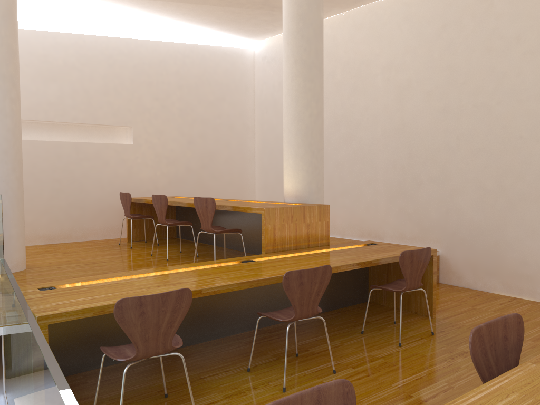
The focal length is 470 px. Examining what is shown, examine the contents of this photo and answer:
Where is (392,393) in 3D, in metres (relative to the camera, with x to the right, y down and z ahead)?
(0.70, 1.09, 2.66)

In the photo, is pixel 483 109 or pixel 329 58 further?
pixel 329 58

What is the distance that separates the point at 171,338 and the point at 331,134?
4.98 m

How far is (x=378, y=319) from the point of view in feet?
13.3

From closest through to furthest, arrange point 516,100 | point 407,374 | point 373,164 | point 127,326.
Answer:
1. point 127,326
2. point 407,374
3. point 516,100
4. point 373,164

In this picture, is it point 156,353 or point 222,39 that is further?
point 222,39

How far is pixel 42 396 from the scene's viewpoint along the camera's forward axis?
124cm

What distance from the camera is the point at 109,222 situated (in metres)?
6.76

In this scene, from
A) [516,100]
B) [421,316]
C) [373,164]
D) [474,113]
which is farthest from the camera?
[373,164]

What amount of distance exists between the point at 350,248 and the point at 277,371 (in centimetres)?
150

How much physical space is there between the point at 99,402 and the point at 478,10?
16.6 ft

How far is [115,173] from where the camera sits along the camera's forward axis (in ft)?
22.3

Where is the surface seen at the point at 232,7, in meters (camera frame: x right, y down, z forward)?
(-0.51, -2.65, 6.35)

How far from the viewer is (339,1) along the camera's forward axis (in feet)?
20.0

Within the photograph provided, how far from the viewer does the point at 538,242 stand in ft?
15.0

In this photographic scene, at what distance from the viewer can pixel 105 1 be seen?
6.22 meters

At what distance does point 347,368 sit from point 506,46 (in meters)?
3.71

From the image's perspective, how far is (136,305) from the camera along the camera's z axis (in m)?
2.13

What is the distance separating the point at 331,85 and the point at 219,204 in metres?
3.11

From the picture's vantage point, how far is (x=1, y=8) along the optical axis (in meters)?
4.21

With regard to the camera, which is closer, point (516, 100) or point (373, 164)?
point (516, 100)

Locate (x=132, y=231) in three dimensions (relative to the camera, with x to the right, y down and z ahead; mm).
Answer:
(-1894, 396, 6446)

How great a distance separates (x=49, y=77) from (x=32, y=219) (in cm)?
190
